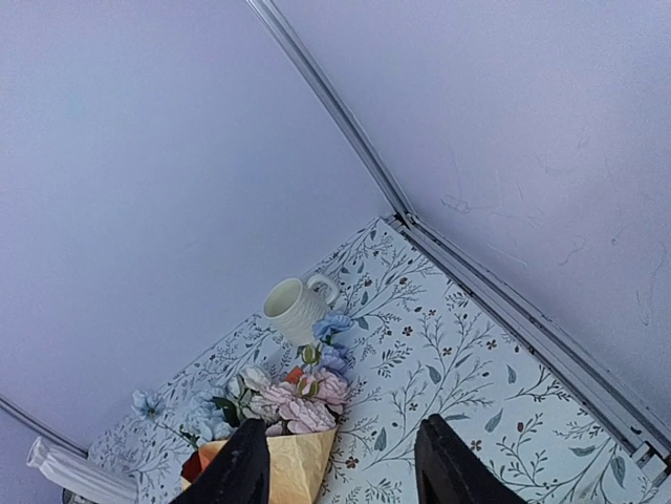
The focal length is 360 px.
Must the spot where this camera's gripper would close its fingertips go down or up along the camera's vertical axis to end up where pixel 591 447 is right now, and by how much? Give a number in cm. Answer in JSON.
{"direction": "down", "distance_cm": 14.7}

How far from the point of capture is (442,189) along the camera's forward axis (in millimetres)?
503

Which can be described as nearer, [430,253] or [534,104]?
[534,104]

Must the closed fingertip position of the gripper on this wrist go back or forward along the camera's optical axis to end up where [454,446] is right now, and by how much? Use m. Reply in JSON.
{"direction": "back", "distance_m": 0.022}

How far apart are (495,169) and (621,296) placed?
173 mm

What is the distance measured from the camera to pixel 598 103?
15.8 cm

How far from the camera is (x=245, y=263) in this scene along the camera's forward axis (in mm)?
737

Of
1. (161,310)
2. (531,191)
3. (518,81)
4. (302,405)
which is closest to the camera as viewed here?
(518,81)

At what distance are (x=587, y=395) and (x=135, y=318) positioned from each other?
0.835 meters

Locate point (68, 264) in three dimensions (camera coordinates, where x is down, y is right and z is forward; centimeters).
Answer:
(3.0, -57.1, 61.1)

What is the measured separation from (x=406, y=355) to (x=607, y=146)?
0.386 metres

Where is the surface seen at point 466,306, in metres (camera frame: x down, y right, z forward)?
(0.080, 0.184, 0.485)

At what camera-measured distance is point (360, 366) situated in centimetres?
52.0

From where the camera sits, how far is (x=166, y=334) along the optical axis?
0.749 metres

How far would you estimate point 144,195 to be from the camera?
614 mm

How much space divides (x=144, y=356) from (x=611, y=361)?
909mm

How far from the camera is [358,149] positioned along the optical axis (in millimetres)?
687

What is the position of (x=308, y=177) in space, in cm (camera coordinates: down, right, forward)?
(-14.3, -5.7, 70.2)

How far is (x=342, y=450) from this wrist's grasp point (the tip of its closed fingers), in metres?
0.400

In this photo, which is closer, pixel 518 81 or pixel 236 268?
pixel 518 81

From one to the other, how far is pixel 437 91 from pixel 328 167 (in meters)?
0.403

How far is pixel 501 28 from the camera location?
0.601 feet

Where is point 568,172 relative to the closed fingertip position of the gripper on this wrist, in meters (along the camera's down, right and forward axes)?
(-0.110, 0.171, 0.130)

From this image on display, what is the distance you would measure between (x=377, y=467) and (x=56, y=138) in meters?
0.766

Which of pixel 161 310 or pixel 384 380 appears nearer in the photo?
pixel 384 380

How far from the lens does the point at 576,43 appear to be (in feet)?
0.466

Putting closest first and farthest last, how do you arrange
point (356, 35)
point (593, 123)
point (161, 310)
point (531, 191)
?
point (593, 123)
point (531, 191)
point (356, 35)
point (161, 310)
